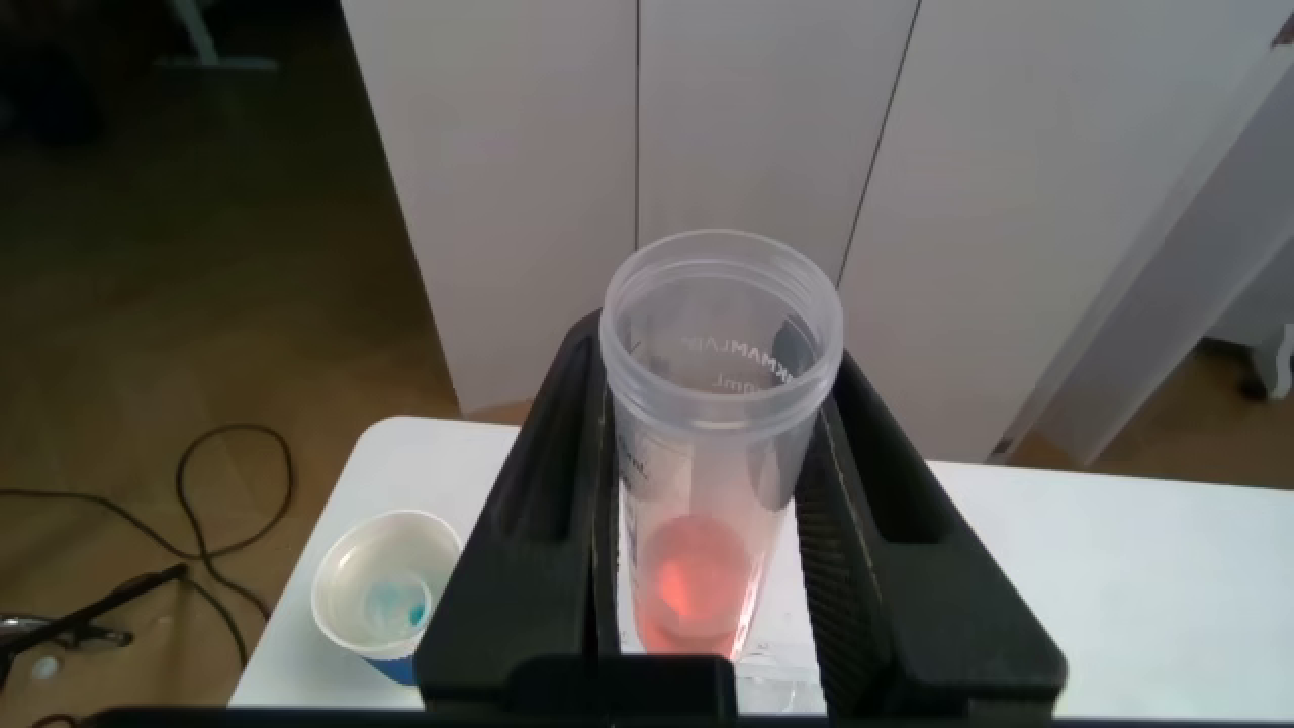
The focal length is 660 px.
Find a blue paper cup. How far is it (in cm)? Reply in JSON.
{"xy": [385, 573], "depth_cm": 34.3}
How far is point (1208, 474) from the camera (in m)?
1.307
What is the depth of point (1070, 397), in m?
1.276
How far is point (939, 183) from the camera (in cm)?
100.6
